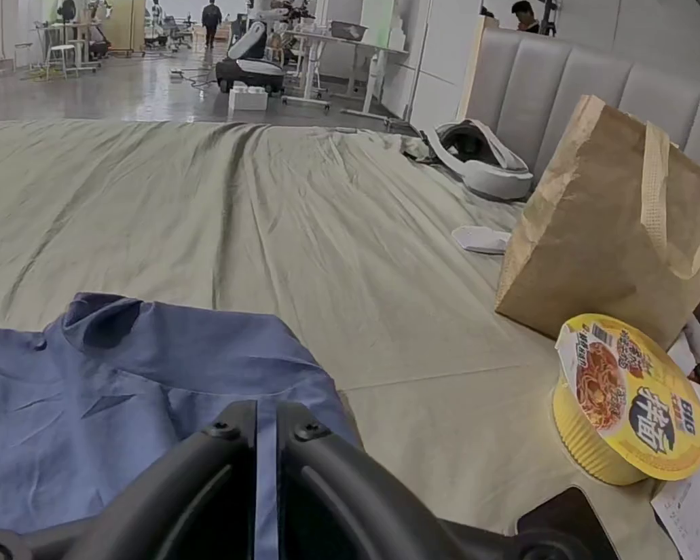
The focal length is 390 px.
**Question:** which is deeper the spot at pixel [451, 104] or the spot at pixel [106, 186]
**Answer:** The spot at pixel [451, 104]

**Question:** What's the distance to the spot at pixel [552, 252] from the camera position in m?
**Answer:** 0.354 metres

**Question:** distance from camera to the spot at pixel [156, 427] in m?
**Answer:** 0.204 metres

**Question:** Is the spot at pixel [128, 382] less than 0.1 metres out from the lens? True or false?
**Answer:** False

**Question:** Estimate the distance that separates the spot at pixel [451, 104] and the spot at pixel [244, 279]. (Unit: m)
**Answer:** 2.631 metres

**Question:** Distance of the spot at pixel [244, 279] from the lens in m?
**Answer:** 0.368 metres

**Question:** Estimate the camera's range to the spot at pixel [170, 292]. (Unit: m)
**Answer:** 0.327 metres

